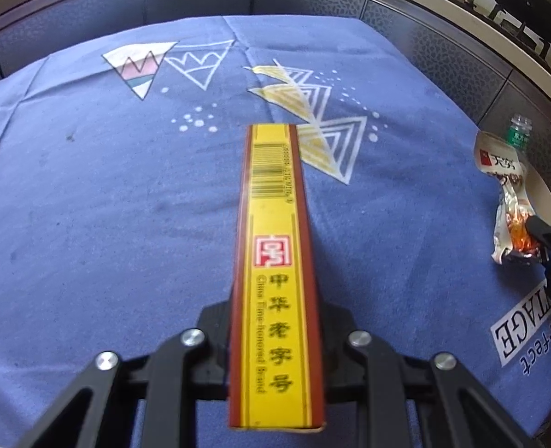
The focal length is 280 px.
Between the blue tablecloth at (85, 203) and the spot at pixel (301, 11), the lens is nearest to the blue tablecloth at (85, 203).
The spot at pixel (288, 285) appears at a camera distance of 8cm.
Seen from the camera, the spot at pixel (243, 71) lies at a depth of 23cm.
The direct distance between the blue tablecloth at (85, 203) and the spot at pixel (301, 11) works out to 78cm.
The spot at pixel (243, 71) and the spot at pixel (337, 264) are 18cm apart.
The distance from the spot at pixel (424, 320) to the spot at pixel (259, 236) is 13cm.
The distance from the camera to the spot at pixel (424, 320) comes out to 15cm.
